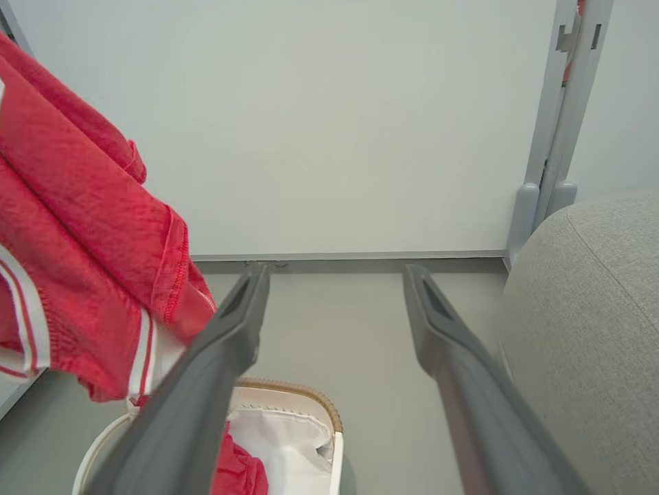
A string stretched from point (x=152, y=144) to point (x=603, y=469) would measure 850 mm.
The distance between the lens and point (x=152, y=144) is 716 mm.
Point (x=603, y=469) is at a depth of 255 mm.
